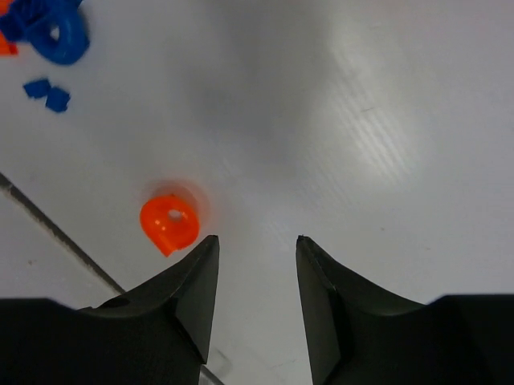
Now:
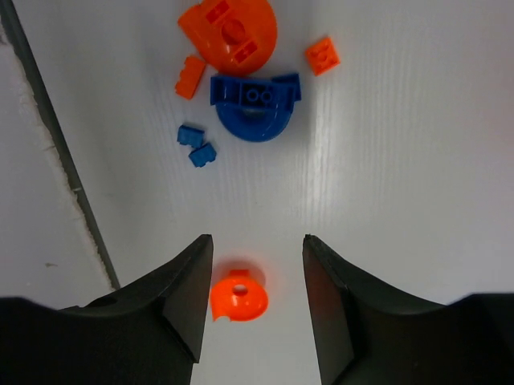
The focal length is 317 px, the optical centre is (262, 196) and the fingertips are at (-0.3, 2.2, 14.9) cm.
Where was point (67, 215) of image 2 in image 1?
[12, 210]
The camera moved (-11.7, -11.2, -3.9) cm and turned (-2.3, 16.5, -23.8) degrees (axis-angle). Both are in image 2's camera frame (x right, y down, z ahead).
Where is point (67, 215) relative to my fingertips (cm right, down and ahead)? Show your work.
In image 1: (12, 210)
Lens distortion: small
With the camera's turn undone = (12, 210) rotated by (2.3, -16.5, 23.8) degrees = (-159, 38)
Disparity in x = -159 − 67 = -226 px
Pixels from centre = -159 − 262 = -421 px
Depth = (focal length × move right − pixels from centre × move ahead) ÷ disparity = (317 × (-11.7) − (-421) × (-3.9)) ÷ (-226) = (-3708.9 − 1641.9) ÷ (-226) = -5350.8 ÷ (-226) = 23.7 cm
Right of the camera ≈ -14.8 cm
Down from the camera ≈ 1.4 cm
From the fingertips = (right, down, depth) − fingertips = (-14.8, 1.4, 23.7) − (-0.3, 2.2, 14.9) = (-14.5, -0.8, 8.8) cm
Would closing now pinch that exact spot? no
